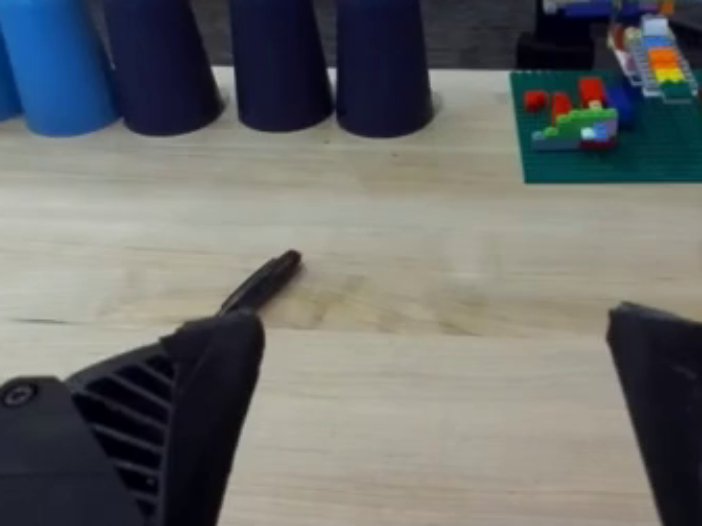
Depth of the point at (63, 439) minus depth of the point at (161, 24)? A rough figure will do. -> -41 cm
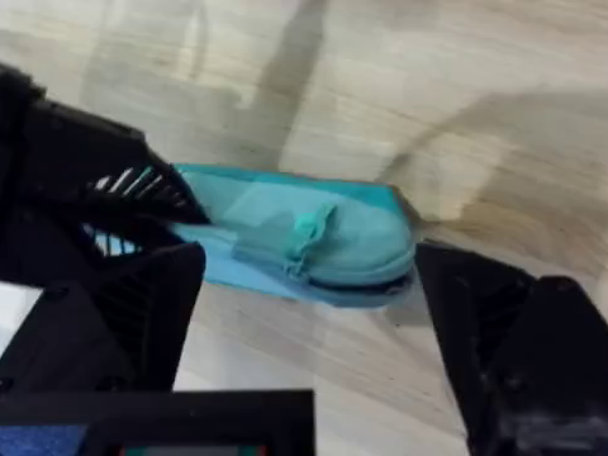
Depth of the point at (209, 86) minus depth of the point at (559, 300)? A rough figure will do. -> 22 cm
